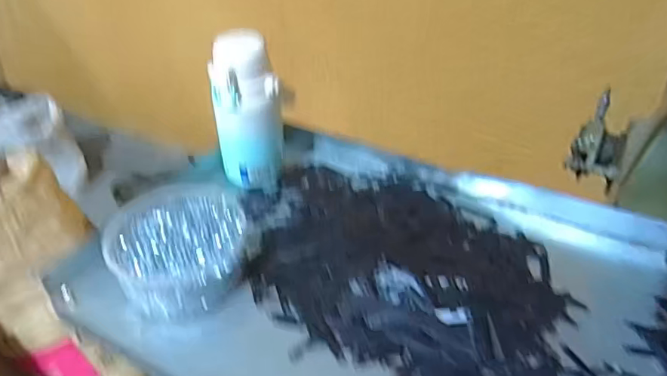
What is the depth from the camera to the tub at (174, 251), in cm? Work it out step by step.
Edge pixels: (101, 248), (244, 248)
Real size parallel to the image plane: about 16.5 cm
Size in pixels = 244 - 101 = 143 px
Focal length: about 510 px
Depth = focal length * real size / size in pixels = 510 * 16.5 / 143 = 58.8 cm
